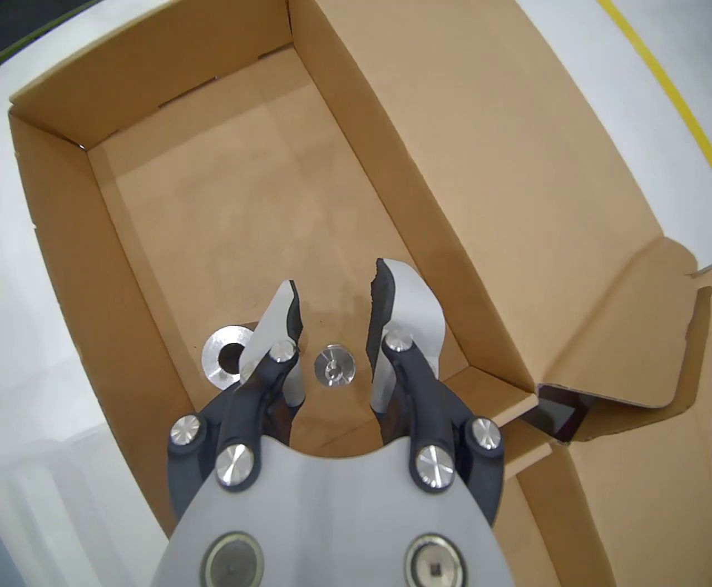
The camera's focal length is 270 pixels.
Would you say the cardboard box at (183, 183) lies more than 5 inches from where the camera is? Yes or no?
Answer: yes
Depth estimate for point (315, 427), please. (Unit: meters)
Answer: roughly 0.20 meters
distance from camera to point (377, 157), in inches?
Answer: roughly 7 inches
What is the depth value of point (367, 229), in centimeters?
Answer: roughly 21 centimeters
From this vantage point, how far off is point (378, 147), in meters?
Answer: roughly 0.18 meters
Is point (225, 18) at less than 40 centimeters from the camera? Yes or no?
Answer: yes
